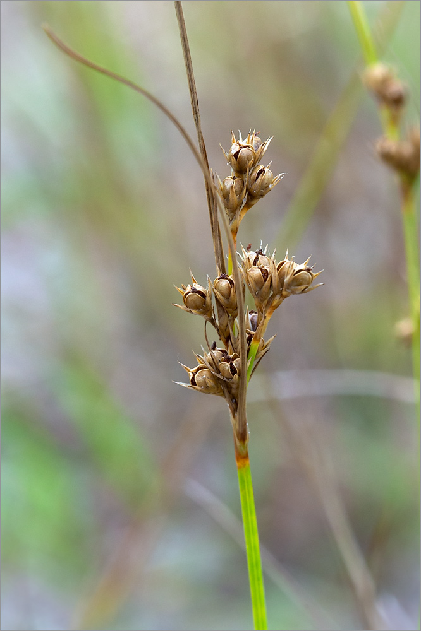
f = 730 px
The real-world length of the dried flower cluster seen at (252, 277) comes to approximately 3.0 cm.
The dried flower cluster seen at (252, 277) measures 1.4 cm across.
